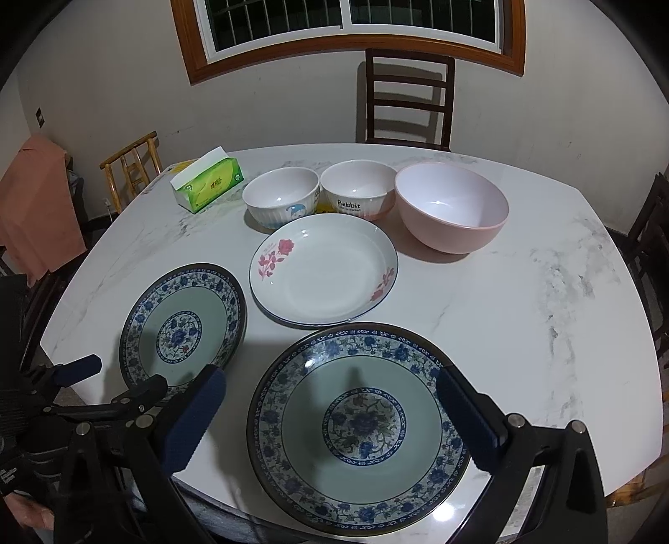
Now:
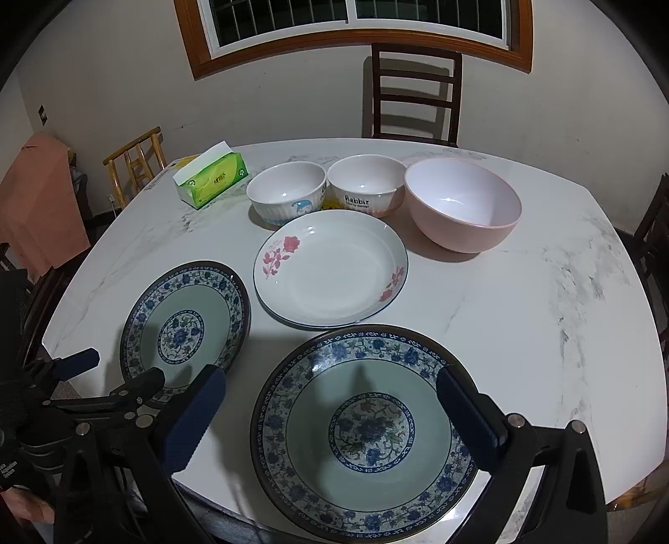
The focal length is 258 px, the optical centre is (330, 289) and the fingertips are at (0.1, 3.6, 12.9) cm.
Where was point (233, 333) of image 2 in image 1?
[230, 332]
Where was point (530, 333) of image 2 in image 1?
[518, 331]
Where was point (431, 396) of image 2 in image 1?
[422, 391]
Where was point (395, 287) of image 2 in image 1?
[385, 287]
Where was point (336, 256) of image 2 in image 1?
[329, 258]
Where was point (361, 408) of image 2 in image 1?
[353, 403]
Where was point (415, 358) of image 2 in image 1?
[405, 354]
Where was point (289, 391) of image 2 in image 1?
[284, 387]
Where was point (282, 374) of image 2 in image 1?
[278, 370]
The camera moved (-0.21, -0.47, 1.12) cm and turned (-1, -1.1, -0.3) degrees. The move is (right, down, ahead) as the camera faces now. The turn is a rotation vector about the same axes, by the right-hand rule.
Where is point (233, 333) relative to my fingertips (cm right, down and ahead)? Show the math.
Same point in image 1: (230, 332)
Lens distortion: small
Corrected for the turn = (230, 332) rotated by (1, 1.1, 0.3) degrees = (236, 327)
Disparity in y = 327 − 333 = -6 px, too small to triangulate
Estimated depth ≈ 25.5 cm
Right of the camera ≈ -10.2 cm
Down from the camera ≈ 4.5 cm
From the fingertips = (right, down, depth) − fingertips = (-10.2, 4.5, 25.5) − (0.1, 3.6, 12.9) = (-10.3, 0.9, 12.6) cm
Is that point where the fingertips would close? no
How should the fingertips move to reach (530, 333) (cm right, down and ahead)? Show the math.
Same point in image 1: (518, 331)
Lens distortion: too large to triangulate
Estimated depth ≈ 22.4 cm
Right of the camera ≈ 22.7 cm
Down from the camera ≈ 5.0 cm
From the fingertips = (right, down, depth) − fingertips = (22.7, 5.0, 22.4) − (0.1, 3.6, 12.9) = (22.6, 1.4, 9.5) cm
Is that point where the fingertips would close? no
